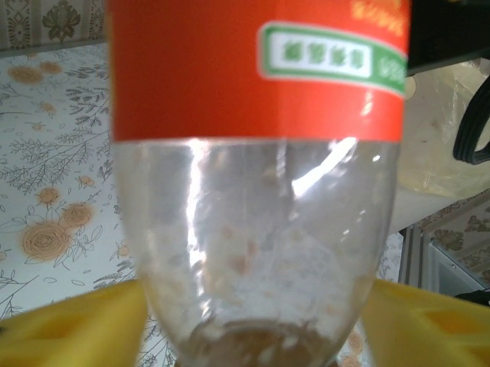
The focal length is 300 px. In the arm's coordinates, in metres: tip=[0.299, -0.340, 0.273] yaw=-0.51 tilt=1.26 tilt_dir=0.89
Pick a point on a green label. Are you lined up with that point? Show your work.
Green label: at (296, 53)
Where the gripper would land if lowered vertically: (253, 292)
Gap right in the image ≈ -0.022 m (measured parallel to the ground, though from here the point appears right of the landing spot)
Gap up in the image ≈ 0.020 m
Image right, in the arm's axes = (cos(yaw), sin(yaw)) = (cos(-0.51), sin(-0.51)) = (0.873, -0.488)
Image up, in the arm's axes = (-sin(yaw), cos(yaw)) = (0.488, 0.873)
Move = gap right * image right + gap up * image up = -0.022 * (0.873, -0.488) + 0.020 * (0.488, 0.873) = (-0.009, 0.028) m
Goal = tip + move = (0.299, -0.340) + (-0.009, 0.028) = (0.290, -0.312) m
Length of the move = sqrt((-0.009)^2 + 0.028^2) = 0.029 m
Lined up (within 0.02 m)? 0.029 >= 0.02, so no
